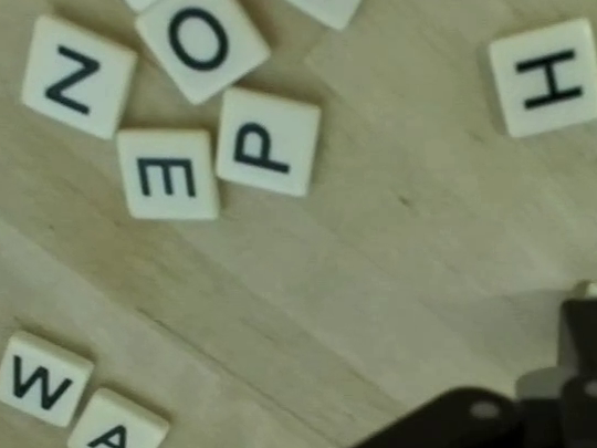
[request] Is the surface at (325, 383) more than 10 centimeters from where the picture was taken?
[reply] Yes.
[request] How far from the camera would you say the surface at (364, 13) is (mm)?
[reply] 155
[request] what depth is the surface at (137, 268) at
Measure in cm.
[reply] 18.7
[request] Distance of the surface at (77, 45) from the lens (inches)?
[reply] 6.5
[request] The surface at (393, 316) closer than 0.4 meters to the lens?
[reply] Yes.
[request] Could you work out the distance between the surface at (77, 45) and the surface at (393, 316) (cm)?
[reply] 8.2
